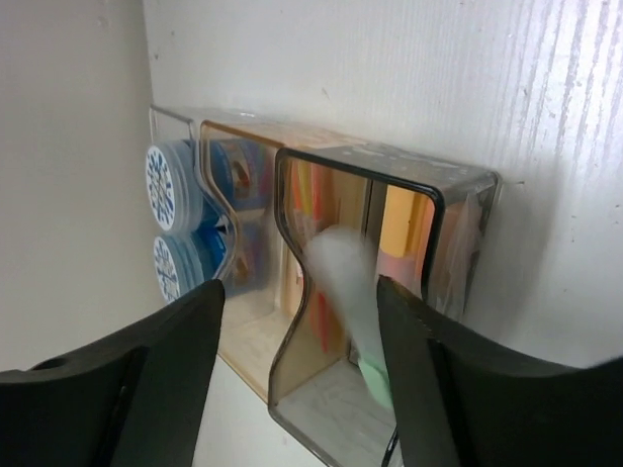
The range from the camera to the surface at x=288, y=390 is 24.2cm.
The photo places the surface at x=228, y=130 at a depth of 21.3cm.
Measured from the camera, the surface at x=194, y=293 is 12.6cm away.
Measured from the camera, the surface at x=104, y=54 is 40.6cm away.
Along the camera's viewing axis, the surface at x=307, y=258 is 21.5cm out.
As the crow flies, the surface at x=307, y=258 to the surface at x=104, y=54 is 34.5cm.
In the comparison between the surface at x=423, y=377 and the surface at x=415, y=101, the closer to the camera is the surface at x=423, y=377.
